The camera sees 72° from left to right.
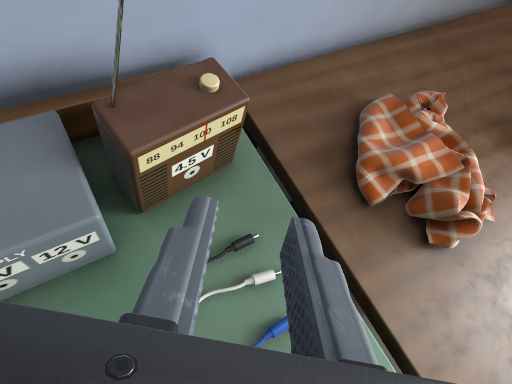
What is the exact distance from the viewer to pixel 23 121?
335mm

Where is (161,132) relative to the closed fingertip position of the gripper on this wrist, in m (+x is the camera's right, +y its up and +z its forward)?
(-0.084, 0.070, 0.173)

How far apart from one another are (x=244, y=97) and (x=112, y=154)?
14.8 cm

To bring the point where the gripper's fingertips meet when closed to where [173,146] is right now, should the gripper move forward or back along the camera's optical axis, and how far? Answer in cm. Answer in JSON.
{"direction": "forward", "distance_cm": 19.0}

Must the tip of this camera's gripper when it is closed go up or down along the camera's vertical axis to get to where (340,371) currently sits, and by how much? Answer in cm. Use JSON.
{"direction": "down", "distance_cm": 1.7}

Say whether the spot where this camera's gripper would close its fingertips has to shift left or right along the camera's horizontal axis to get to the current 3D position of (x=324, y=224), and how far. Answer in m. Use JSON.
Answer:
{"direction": "right", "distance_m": 0.093}

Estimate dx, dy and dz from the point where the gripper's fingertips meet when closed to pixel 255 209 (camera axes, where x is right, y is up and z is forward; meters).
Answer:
(0.002, -0.007, 0.302)

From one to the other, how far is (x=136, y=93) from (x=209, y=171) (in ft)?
0.46

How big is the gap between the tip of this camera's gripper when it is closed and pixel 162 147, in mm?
205

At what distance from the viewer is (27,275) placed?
330 millimetres

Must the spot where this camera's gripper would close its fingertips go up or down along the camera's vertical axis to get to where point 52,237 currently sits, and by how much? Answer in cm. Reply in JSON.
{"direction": "down", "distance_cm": 2.3}

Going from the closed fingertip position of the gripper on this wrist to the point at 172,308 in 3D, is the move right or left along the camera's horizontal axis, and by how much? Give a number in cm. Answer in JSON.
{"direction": "left", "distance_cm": 1.7}

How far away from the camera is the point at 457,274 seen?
47.0cm

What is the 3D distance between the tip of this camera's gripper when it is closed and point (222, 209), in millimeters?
296

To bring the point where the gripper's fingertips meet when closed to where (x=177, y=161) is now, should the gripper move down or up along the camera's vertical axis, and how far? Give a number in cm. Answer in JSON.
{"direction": "up", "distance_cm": 4.7}

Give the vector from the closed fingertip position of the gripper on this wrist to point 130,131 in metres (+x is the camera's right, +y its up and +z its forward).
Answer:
(-0.111, 0.070, 0.167)

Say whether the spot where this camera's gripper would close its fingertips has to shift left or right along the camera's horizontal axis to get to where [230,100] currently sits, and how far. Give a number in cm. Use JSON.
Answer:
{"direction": "left", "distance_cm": 2.3}

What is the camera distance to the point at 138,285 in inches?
15.09

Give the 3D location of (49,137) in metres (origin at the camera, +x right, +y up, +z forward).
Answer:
(-0.195, 0.051, 0.333)

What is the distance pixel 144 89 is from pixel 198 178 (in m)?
0.13
